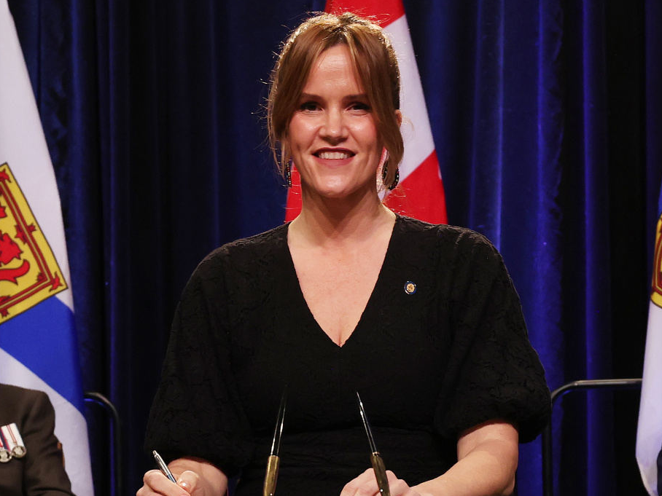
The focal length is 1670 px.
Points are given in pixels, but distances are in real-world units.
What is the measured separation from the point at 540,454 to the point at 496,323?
2901 mm

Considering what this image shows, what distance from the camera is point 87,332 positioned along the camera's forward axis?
5.80 m

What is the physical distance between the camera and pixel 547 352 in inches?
220

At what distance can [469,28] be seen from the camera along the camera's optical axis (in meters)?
5.86

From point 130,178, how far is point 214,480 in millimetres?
3294

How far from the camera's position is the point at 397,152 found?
3.01m

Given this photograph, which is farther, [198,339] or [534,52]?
[534,52]

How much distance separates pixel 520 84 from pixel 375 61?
293 cm

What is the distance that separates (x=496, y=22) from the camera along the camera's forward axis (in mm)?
5752

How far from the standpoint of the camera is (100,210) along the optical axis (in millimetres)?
5957

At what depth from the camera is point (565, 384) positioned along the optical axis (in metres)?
5.17

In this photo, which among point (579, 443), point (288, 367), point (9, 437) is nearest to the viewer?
point (288, 367)

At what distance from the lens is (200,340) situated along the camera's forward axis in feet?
9.46

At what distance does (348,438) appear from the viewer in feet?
8.98

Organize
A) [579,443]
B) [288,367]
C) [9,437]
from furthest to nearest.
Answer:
[579,443], [9,437], [288,367]

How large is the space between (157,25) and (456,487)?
388 cm

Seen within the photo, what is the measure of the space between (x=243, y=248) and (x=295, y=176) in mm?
1641

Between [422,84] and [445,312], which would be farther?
[422,84]

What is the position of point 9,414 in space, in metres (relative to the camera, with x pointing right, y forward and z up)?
(-0.91, 4.74, -0.47)

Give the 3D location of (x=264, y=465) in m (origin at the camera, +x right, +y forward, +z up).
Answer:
(-0.11, 2.78, -0.36)

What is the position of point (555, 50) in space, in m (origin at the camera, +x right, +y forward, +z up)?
(0.76, 5.65, 0.67)

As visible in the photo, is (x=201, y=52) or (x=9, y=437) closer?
(x=9, y=437)

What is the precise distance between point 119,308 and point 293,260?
2.84m
